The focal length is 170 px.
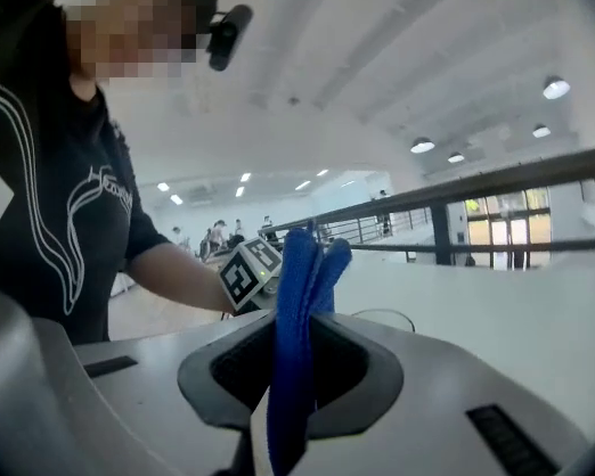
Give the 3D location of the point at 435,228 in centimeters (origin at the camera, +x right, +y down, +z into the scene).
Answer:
(53.3, -3.1, 56.1)

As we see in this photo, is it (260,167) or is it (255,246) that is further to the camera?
(260,167)

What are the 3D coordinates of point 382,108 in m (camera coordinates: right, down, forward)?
(2.214, -3.307, 3.500)

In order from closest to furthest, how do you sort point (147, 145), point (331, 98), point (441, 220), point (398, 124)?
point (441, 220) → point (147, 145) → point (331, 98) → point (398, 124)

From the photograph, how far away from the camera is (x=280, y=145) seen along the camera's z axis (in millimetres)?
3564

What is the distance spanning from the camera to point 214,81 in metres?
2.032

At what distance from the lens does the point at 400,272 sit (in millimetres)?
538

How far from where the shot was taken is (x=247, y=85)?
236.0cm

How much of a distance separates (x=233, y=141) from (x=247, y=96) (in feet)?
3.167

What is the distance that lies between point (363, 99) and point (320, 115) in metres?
1.110

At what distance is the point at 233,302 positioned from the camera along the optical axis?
0.216 metres

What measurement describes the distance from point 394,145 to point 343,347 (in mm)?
6384

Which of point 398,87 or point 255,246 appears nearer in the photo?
point 255,246

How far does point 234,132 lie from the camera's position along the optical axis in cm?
306.6

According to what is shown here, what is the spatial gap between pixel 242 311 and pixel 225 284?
0.045 m

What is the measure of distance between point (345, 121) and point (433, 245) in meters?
4.532

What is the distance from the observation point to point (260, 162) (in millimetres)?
3558

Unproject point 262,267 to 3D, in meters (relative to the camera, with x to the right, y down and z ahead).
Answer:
(-0.045, 0.038, 0.223)

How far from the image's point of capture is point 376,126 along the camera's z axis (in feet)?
13.876

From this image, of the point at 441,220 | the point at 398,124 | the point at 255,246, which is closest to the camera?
the point at 255,246

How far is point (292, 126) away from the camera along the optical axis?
345.7 cm

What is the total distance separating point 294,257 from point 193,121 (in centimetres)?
396.1

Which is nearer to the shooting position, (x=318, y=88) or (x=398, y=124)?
(x=318, y=88)
